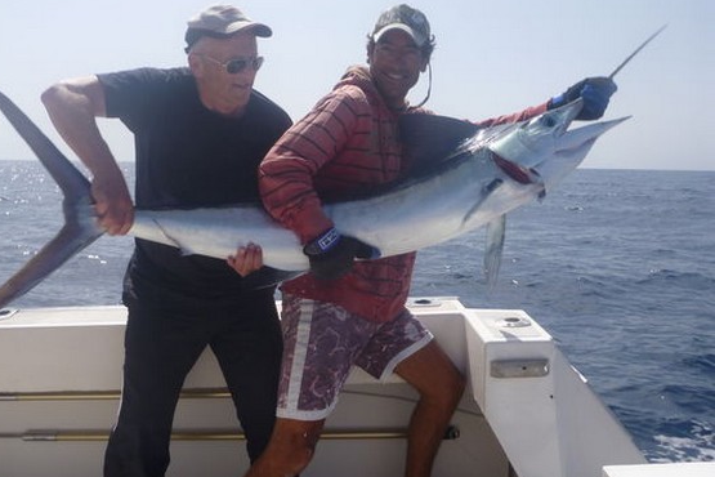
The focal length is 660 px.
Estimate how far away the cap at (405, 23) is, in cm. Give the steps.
Opposite edges: (370, 32), (433, 38)
True span ≈ 17.5 cm
Span in the image = √((433 - 370)² + (38 - 32)²) = 63 px
Depth = focal length × true span / span in the image = 660 × 17.5 / 63 = 183.3 cm
